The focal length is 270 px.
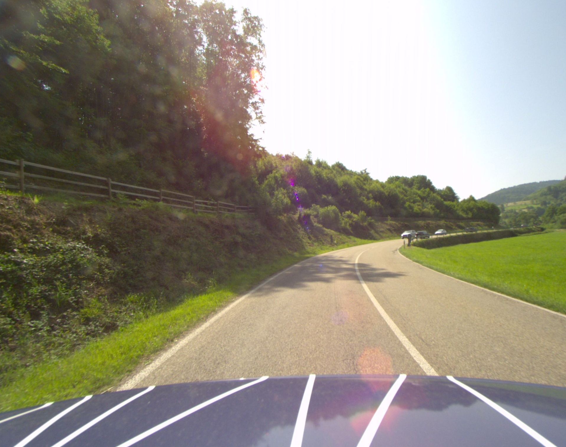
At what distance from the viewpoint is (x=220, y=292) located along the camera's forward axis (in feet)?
28.7

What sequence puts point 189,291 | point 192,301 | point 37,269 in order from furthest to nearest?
point 189,291, point 192,301, point 37,269

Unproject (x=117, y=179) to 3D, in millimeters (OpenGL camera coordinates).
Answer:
(-9131, 2420, -16486)

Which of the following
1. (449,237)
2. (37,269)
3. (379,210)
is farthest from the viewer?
(379,210)

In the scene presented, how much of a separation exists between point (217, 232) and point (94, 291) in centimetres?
885

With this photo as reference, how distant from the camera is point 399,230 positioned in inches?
2423

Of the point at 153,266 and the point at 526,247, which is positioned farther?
the point at 526,247

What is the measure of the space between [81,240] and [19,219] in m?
1.31

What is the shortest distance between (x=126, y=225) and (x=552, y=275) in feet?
72.1

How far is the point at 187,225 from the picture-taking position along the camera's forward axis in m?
14.0

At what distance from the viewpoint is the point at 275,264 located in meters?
16.4

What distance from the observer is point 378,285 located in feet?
27.2

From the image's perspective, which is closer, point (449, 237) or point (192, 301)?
point (192, 301)

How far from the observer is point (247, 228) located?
793 inches

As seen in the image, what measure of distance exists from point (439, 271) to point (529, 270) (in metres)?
11.1

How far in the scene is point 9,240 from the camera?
6449 mm

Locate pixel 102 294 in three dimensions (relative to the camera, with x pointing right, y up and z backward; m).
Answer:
(-4.38, -1.77, -7.07)

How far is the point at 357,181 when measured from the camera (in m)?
76.8

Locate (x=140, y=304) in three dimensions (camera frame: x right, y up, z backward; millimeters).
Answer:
(-3609, -2101, -7282)

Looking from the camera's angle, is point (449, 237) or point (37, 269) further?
point (449, 237)

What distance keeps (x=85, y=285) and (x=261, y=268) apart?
8.13m

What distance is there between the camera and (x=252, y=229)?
20252 millimetres

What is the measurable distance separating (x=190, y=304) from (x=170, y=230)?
5670mm
